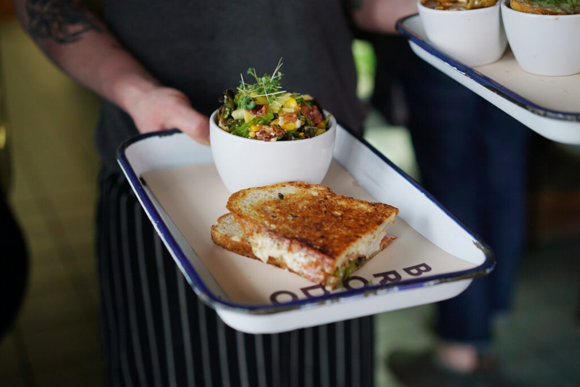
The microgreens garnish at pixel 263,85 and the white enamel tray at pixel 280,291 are 0.22 metres apart.
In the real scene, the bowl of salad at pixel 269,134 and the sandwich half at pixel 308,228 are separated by 0.10 metres, point to point.
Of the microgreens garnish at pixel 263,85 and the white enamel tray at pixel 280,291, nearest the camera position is the white enamel tray.
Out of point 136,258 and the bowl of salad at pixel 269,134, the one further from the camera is point 136,258.
